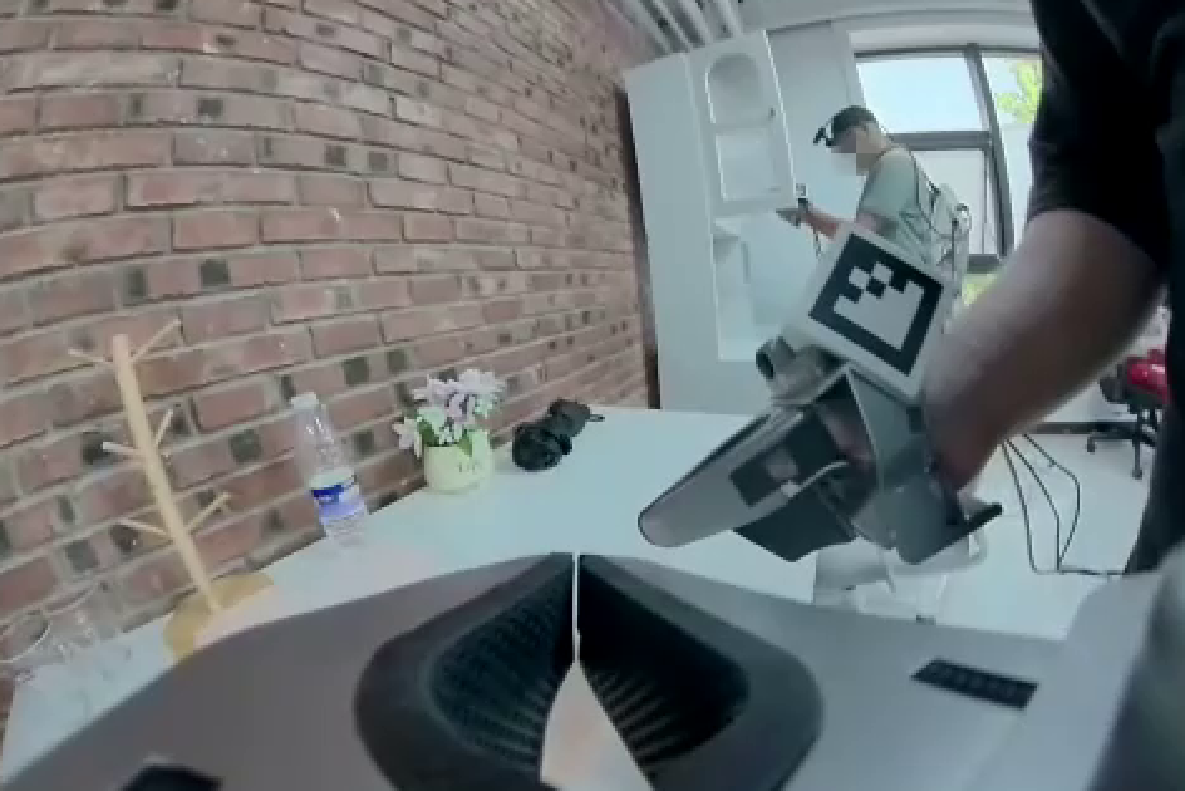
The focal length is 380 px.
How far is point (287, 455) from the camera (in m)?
0.468
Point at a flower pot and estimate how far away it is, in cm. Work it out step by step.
Location: (460, 465)
Edges: (425, 477), (491, 453)
Span in pixels = √((491 - 425)² + (477 - 453)²) = 70 px
True span ≈ 12.2 cm
Distance = focal length × true span / span in pixels = 380 × 12.2 / 70 = 66.2 cm
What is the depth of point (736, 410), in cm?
139.4
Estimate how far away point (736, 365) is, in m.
1.355
